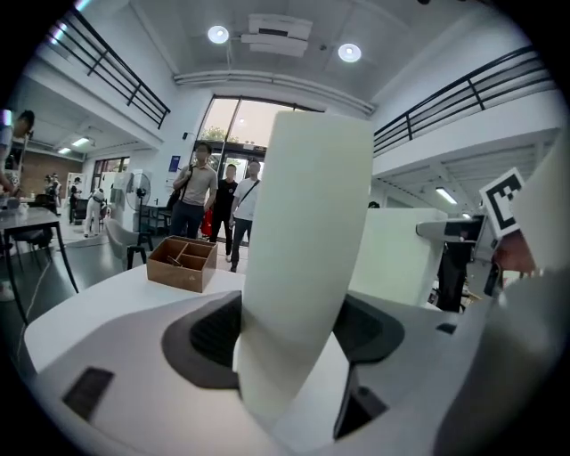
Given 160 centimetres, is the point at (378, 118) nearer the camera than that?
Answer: nope
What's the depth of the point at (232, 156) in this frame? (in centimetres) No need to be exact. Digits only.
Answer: 319
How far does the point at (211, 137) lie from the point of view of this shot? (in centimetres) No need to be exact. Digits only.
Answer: 306
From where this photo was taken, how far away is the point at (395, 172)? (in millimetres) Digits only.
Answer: 2235
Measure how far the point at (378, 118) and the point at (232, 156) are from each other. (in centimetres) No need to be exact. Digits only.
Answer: 416
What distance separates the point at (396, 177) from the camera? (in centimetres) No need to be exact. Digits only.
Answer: 282
